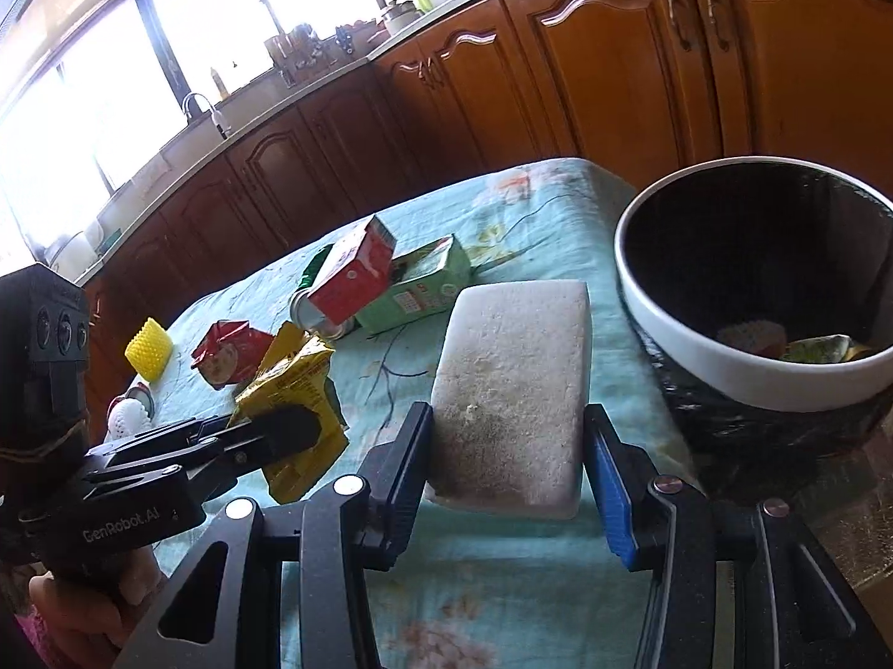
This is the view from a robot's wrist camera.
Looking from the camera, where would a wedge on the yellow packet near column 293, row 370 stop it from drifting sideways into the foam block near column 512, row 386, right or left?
right
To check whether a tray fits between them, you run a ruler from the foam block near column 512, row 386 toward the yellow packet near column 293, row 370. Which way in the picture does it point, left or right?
left
